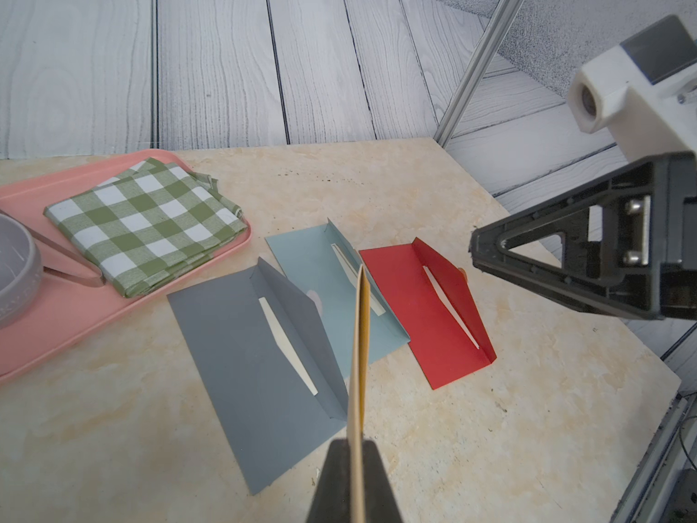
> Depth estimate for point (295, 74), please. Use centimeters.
55.9
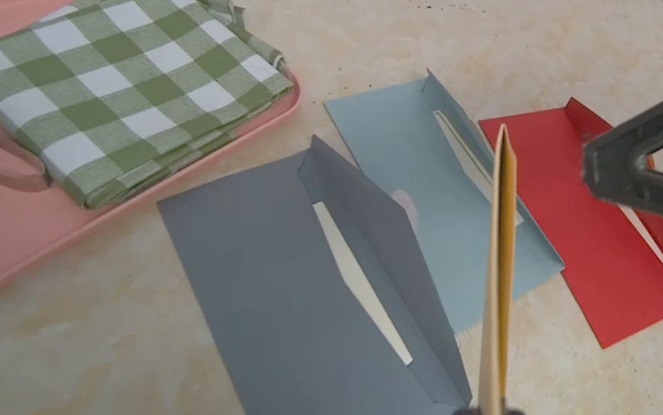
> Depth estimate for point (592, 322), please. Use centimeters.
35.4
